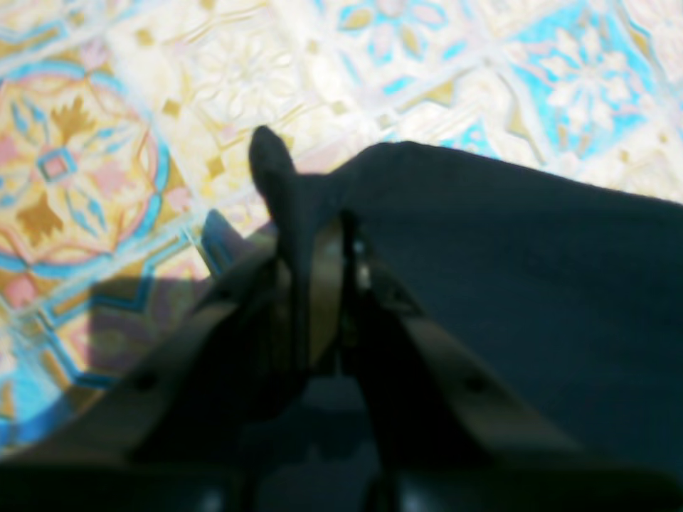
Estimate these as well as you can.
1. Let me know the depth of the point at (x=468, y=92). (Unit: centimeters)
21.2
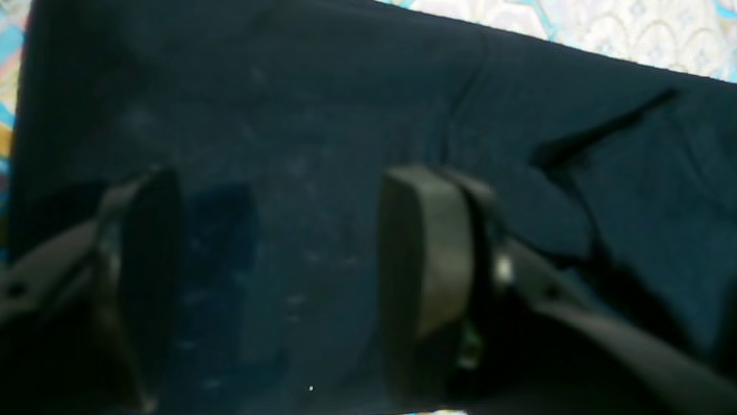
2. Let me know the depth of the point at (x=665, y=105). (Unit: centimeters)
29.8
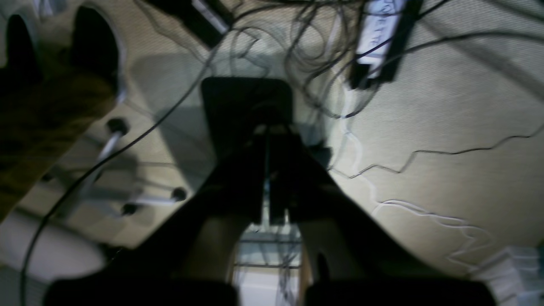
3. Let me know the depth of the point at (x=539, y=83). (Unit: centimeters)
19.3
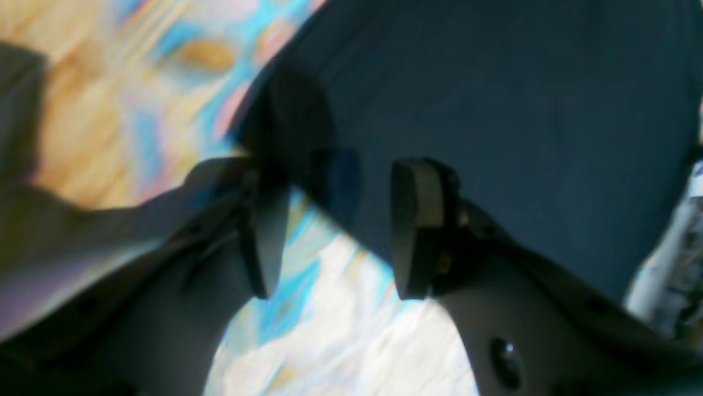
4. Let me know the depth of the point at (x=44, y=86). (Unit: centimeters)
7.2
